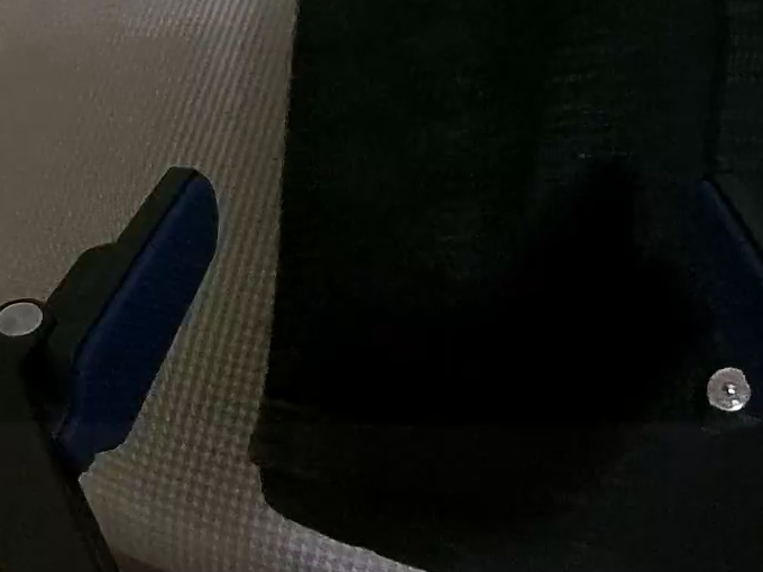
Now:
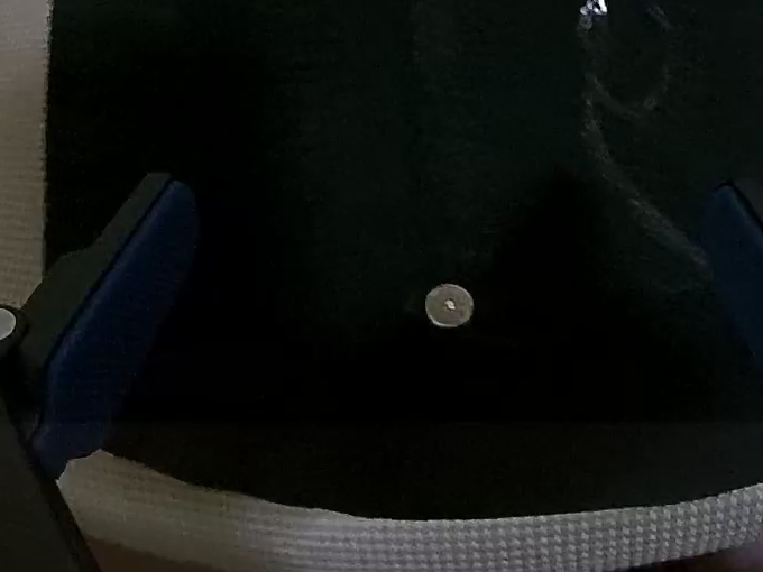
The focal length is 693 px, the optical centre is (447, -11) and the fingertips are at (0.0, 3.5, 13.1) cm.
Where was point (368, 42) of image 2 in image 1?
[674, 107]
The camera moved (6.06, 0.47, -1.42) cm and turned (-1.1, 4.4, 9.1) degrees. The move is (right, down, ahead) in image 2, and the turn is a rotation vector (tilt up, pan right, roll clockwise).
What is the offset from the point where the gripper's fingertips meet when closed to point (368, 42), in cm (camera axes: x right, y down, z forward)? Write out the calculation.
In image 1: (674, 107)
Lens distortion: small
Without the rotation = (674, 107) rotated by (1.1, -4.4, -9.1) degrees = (630, 59)
Disparity in x = 630 - 368 = 262 px
Pixels from centre = 630 - 447 = 183 px
Depth = (focal length * move right - pixels from centre * move ahead) / disparity = (693 * 6.06 - 183 * (-1.42)) / 262 = (4199.58 - (-259.86)) / 262 = 4459.44 / 262 = 17.0 cm
Right of the camera = (x - centre x) * depth / focal length = (368 - 447) * 17.0 / 693 = -1.9 cm
Down from the camera = (y - centre y) * depth / focal length = (42 - (-11)) * 17.0 / 693 = 1.3 cm
Offset = (right, down, depth) - fingertips = (-1.9, 1.3, 17.0) - (0.0, 3.5, 13.1) = (-1.9, -2.2, 3.9) cm
Between the fingers? no
